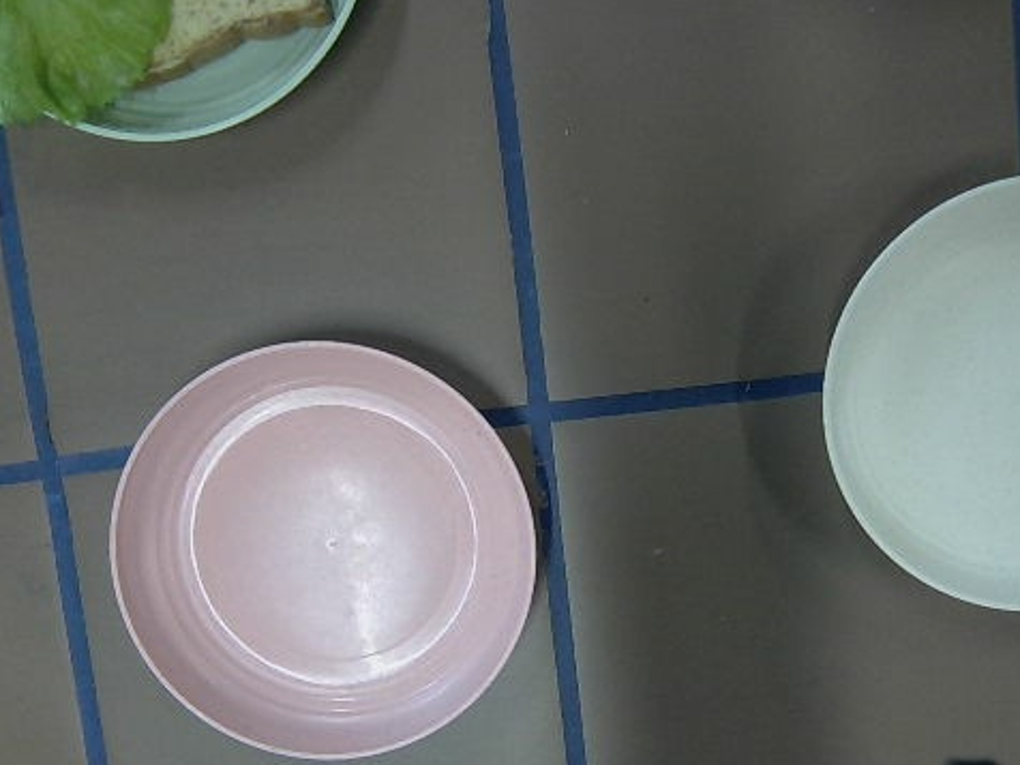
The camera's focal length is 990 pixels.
object width the pale pink plate near x=322, y=528:
20.1cm.
